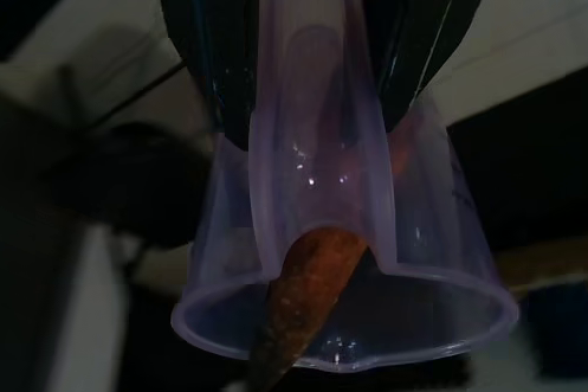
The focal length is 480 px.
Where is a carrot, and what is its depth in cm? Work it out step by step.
Position in the image: (301, 297)
Opposite edges: (268, 296), (321, 327)
Span in pixels = sqrt((321 - 268)**2 + (327 - 296)**2) = 61 px
Physical span ~ 1.7 cm
Depth = focal length * physical span / span in pixels = 480 * 1.7 / 61 = 13.4 cm
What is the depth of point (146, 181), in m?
0.906
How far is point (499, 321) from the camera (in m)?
0.125
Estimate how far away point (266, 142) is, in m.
0.085
